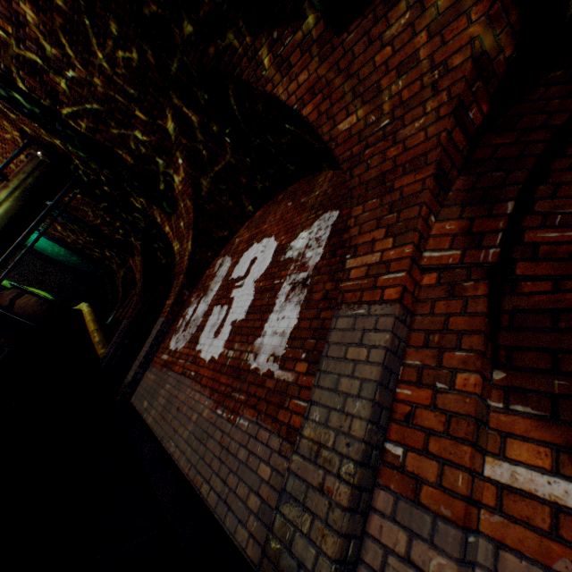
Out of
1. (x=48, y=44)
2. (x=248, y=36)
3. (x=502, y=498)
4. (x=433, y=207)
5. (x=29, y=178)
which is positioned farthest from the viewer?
(x=29, y=178)

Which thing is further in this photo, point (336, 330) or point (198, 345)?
point (198, 345)

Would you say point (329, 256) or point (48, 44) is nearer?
point (329, 256)

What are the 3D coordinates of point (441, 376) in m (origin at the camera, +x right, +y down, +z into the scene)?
(0.71, 0.42, 1.31)

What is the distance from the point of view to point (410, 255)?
65.9 inches

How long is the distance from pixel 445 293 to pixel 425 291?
11cm

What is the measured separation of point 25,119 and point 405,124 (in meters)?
7.41

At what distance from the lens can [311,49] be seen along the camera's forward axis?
2557 mm

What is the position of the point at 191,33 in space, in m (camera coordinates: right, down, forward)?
(-1.05, -2.81, 3.19)

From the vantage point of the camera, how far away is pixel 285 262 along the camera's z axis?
3393mm

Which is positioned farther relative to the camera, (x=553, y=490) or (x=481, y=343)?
(x=481, y=343)

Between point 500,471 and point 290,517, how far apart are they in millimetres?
953

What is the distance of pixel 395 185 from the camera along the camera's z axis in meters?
1.99

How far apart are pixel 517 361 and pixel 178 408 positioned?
339cm

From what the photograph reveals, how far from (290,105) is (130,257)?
32.3 feet

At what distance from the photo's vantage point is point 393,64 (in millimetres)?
2078

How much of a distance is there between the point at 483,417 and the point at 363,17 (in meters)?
2.77

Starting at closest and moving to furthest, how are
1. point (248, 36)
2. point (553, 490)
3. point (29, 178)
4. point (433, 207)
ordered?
point (553, 490) < point (433, 207) < point (248, 36) < point (29, 178)

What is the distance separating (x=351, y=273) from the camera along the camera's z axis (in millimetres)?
1982

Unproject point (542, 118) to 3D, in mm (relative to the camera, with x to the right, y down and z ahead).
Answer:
(1451, -950, 1621)

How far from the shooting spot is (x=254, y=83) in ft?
10.4

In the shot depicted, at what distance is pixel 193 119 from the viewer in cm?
429

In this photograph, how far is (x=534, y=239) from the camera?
4.71 feet
